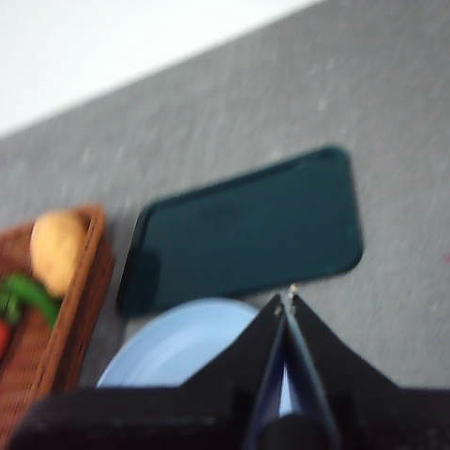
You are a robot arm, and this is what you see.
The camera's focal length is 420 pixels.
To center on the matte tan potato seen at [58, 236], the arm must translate left.
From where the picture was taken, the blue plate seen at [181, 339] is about 15 inches away.
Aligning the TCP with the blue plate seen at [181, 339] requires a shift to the left.
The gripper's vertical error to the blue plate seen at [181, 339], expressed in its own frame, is 6 inches down.
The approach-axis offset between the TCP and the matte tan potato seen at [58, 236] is 12 inches.
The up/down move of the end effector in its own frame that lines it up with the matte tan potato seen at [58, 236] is 4 inches down.
